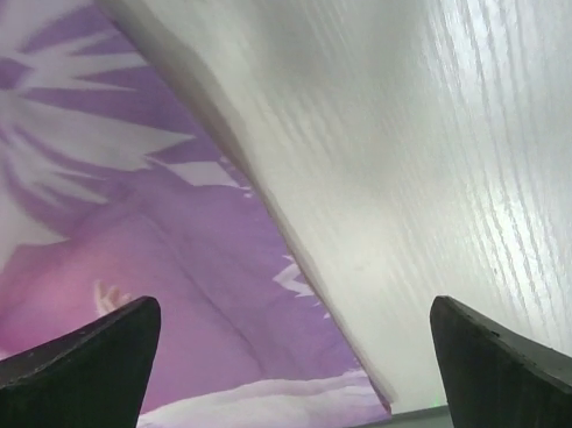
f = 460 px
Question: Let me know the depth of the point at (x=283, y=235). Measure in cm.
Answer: 19.8 centimetres.

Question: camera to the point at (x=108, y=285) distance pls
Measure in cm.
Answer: 22.2 centimetres.

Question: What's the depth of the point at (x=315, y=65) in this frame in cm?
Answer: 15.3 centimetres.

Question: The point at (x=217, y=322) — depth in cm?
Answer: 23.5 centimetres.

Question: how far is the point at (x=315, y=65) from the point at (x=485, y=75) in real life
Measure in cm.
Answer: 5.6 centimetres.

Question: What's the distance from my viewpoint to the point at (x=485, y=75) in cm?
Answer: 15.1 centimetres.

